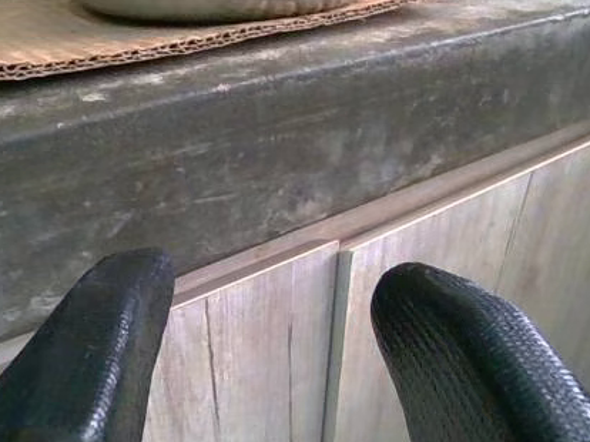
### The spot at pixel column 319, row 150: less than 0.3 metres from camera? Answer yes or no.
yes

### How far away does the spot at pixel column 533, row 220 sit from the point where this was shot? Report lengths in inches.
About 16.1 inches from the camera.

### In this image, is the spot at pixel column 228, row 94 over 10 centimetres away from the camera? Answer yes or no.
yes

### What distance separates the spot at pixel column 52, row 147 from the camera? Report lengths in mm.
174 millimetres or so.

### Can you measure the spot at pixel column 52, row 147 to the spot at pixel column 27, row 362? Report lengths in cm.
Looks like 12.5 centimetres.

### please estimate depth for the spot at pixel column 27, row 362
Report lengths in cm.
About 6.4 centimetres from the camera.

